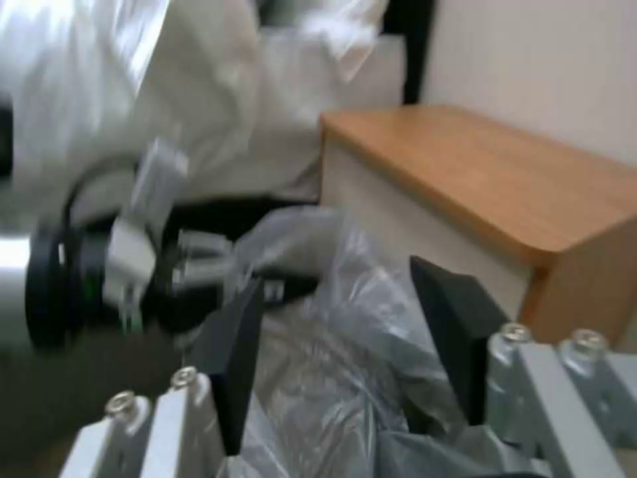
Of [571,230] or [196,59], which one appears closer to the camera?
[571,230]

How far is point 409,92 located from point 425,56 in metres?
0.066

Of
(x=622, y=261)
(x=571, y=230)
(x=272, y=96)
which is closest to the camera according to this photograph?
(x=571, y=230)

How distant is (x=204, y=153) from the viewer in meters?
0.489

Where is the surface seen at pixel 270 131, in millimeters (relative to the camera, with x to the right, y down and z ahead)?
(-87, -145, 568)

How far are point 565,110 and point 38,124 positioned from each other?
74.0 cm

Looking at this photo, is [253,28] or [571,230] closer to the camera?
[571,230]

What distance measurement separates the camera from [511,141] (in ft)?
1.651

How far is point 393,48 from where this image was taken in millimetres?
701

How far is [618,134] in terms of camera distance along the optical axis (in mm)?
458

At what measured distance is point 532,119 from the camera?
55.4 centimetres

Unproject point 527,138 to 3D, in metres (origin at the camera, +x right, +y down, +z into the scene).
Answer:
(0.339, -0.126, 0.522)

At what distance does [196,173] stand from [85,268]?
313mm

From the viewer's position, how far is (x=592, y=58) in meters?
0.472

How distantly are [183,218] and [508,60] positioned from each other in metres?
0.608

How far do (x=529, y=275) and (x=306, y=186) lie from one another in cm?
42.5

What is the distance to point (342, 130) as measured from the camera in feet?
1.613

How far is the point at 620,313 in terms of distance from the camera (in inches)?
17.05

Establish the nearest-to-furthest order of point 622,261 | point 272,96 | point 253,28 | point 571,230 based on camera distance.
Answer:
point 571,230, point 622,261, point 253,28, point 272,96

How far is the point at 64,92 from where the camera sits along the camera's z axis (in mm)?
382

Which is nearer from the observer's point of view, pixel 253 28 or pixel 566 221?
pixel 566 221

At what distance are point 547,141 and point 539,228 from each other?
0.307m

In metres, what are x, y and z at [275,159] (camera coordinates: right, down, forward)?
(-0.081, -0.111, 0.591)
